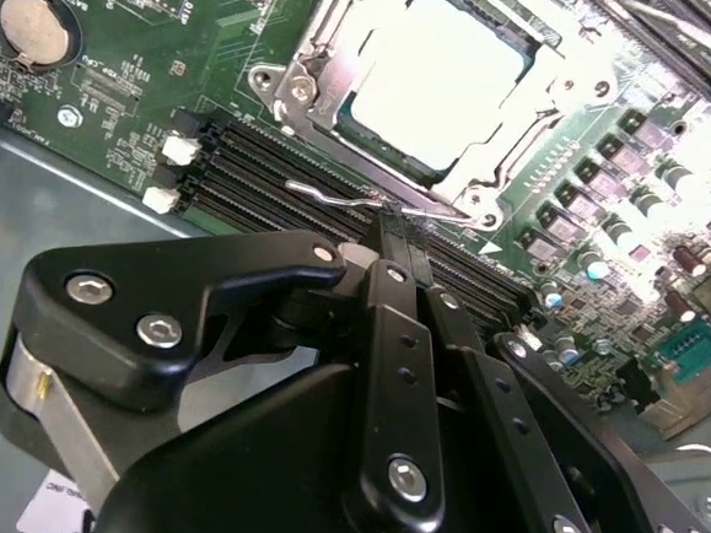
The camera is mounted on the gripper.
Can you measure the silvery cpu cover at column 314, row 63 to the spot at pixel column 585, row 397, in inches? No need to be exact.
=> Somewhere around 8 in.
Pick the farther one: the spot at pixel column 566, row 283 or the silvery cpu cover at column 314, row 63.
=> the spot at pixel column 566, row 283
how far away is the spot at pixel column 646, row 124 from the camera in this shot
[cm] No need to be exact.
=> About 16 cm from the camera.
